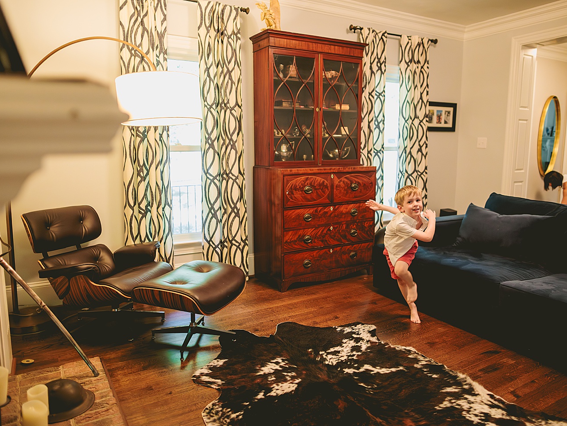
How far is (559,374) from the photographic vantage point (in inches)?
89.7

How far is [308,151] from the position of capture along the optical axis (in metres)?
3.80

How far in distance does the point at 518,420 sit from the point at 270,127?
2.62 m

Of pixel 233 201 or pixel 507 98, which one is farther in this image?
pixel 507 98

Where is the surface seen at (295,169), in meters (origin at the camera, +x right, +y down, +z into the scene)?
(0.10, -0.35, 3.52)

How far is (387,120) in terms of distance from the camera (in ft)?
15.7

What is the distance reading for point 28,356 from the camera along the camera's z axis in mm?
2460

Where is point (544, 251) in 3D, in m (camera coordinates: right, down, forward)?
(1.81, 0.27, 3.00)

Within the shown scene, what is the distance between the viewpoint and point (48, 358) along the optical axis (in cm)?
243

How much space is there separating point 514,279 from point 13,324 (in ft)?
10.3

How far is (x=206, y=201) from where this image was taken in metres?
3.68

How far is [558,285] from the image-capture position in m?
2.51

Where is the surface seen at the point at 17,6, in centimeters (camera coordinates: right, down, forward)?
(-175, -135, 286)

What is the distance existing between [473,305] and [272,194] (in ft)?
5.60

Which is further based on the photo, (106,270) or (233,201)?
(233,201)

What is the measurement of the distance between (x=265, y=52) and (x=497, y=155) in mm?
2868

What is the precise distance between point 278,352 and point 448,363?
3.11 ft

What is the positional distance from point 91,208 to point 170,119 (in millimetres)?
1440

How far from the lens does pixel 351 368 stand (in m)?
2.33

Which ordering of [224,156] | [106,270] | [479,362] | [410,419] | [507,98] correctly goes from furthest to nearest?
[507,98]
[224,156]
[106,270]
[479,362]
[410,419]

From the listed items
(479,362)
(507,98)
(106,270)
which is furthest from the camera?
(507,98)

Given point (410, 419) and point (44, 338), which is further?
point (44, 338)

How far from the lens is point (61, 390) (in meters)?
1.54
